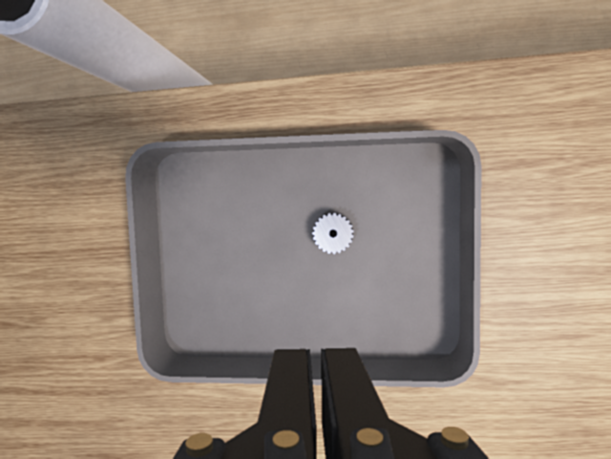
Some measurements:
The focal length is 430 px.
remaining stroke from the gripper tips to the bin at pixel (267, 270) (centimetres)	31
L/R of the surface at (82, 237) w.r.t. gripper	left
TCP advance needed to reach the gear at pixel (333, 240) (centimetres)	28
the bin at pixel (267, 270) lateral displacement from the fingertips (centimetres)	3 left
the surface at (199, 288) distance from fingertips (centimetres)	34
fingertip plane to the surface at (82, 237) (centimetres)	34
range to the surface at (73, 249) from gripper tips (centimetres)	42
